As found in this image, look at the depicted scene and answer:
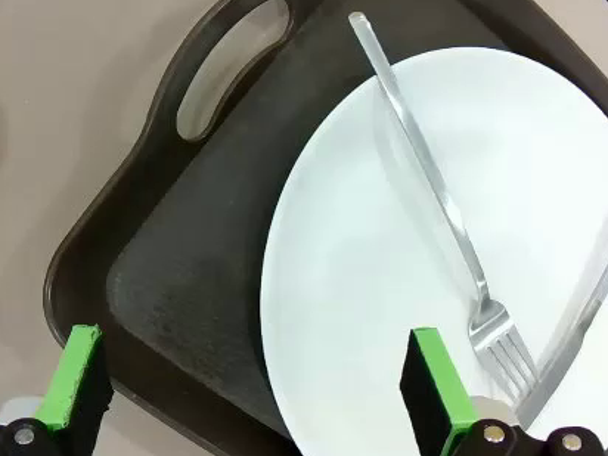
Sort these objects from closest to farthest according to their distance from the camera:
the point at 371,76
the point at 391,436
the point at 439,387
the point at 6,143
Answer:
the point at 439,387, the point at 6,143, the point at 391,436, the point at 371,76

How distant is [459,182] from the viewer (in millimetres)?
268

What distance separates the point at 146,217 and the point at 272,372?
8.9 cm

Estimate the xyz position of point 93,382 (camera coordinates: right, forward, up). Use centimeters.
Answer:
(-4.9, 11.7, -3.8)

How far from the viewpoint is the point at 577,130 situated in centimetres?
28.2

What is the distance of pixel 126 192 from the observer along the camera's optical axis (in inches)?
9.10

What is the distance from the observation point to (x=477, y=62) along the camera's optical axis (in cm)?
26.3

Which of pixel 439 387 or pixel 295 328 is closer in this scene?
pixel 439 387

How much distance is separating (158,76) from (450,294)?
0.180 meters

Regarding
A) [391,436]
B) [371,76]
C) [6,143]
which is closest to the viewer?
[6,143]

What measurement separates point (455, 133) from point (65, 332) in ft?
0.700

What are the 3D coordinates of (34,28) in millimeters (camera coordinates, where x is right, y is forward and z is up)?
(-131, 224, 96)

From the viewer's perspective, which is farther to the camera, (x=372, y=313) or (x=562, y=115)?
(x=562, y=115)

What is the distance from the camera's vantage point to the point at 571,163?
284 millimetres

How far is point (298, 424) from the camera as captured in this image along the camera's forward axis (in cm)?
22.7

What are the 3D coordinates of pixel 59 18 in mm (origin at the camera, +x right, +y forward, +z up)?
(-119, 227, 101)

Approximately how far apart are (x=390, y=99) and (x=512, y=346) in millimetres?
149

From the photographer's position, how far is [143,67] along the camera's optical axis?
0.779ft

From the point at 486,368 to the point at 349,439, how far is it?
0.088m

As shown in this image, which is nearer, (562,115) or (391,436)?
(391,436)

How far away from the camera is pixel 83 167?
0.229 metres

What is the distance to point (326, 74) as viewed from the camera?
0.854 ft

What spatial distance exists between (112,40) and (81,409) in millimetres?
188
